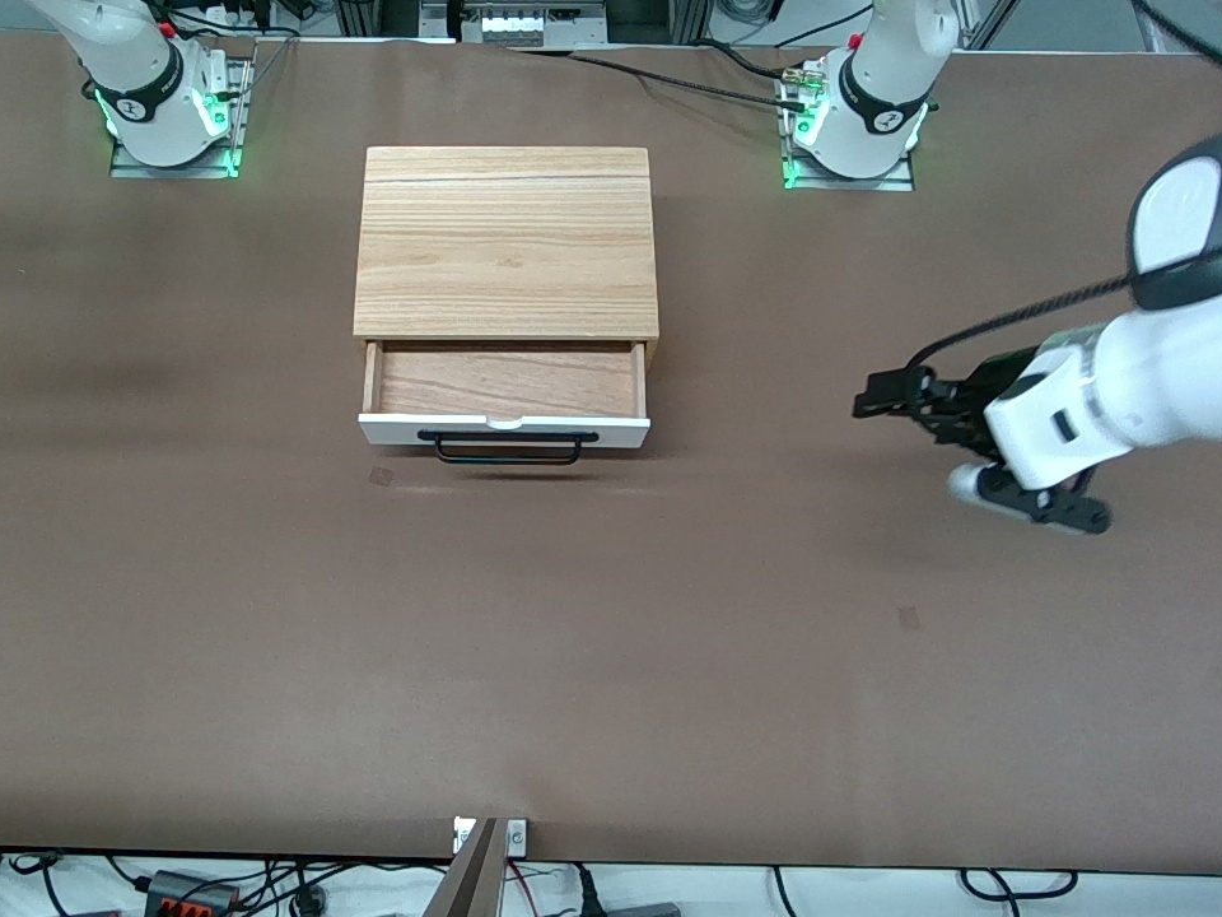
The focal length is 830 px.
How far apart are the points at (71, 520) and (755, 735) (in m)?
0.911
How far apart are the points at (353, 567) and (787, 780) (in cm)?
58.9
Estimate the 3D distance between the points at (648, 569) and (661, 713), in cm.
17.7
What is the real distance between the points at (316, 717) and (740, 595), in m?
0.550
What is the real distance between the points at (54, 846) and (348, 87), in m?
1.132
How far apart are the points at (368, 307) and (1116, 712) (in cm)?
102.1
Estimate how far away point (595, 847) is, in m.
0.958
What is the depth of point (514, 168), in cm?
101.0
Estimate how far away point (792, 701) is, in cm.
101.4
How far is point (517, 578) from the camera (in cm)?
106.4
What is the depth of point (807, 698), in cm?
101.4
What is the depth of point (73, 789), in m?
0.980
